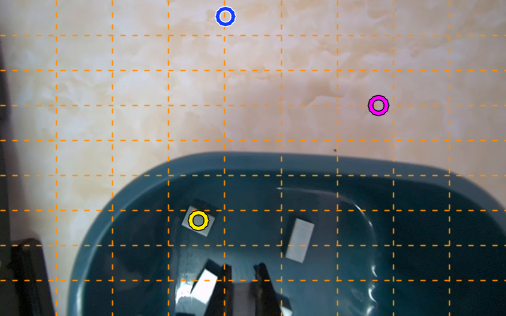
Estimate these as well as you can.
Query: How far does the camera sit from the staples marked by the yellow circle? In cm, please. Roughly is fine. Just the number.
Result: 12
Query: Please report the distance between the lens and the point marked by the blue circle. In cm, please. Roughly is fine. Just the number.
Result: 13
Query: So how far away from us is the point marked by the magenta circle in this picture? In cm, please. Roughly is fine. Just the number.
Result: 14
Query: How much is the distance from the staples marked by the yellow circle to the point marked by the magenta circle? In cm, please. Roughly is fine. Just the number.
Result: 14
